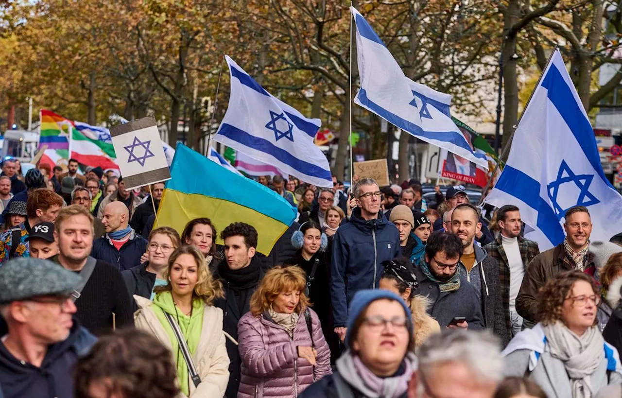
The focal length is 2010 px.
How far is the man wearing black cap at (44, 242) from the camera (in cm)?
1325.0
